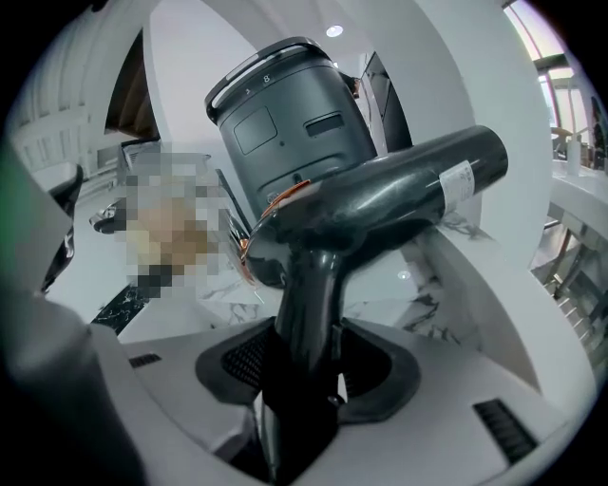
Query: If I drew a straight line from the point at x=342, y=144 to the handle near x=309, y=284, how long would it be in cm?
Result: 45.2
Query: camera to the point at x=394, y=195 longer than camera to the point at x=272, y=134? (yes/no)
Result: No.
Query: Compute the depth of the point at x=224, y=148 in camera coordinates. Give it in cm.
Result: 64.1
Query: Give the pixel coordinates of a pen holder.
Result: Pen holder not found.
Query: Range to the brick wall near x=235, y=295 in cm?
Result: Not in view.
